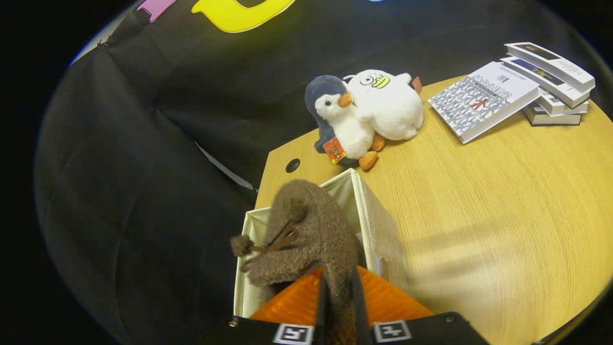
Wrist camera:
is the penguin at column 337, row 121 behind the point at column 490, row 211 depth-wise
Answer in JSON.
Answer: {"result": true}
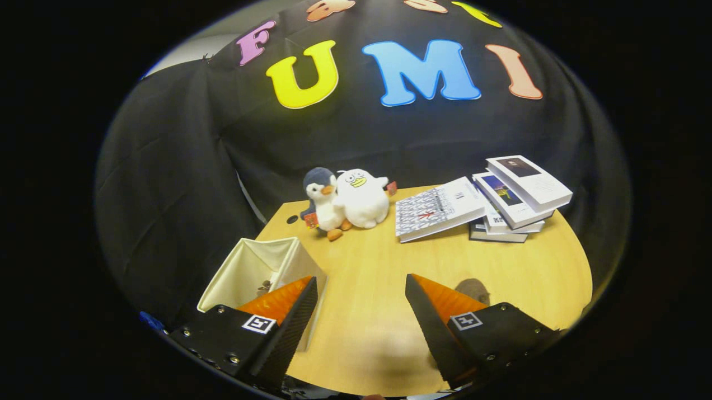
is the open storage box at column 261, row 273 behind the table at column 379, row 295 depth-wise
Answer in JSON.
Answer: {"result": true}
